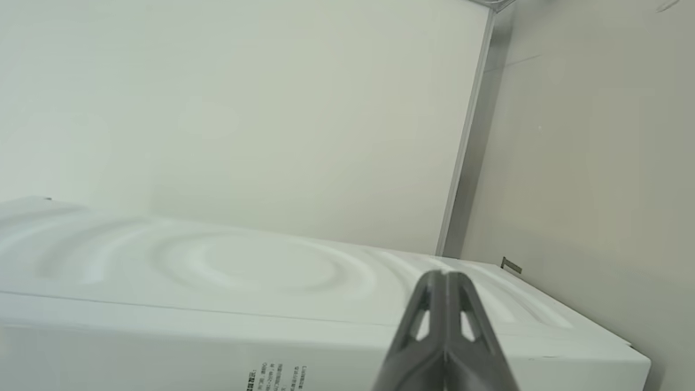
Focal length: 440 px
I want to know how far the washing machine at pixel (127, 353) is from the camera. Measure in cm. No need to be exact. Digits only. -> 34
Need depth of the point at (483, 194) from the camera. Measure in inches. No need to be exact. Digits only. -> 39
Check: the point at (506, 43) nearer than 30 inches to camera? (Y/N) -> N
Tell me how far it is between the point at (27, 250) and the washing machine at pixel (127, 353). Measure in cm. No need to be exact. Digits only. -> 19
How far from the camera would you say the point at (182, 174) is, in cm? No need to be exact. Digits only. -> 92
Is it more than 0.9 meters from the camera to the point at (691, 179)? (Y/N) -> N
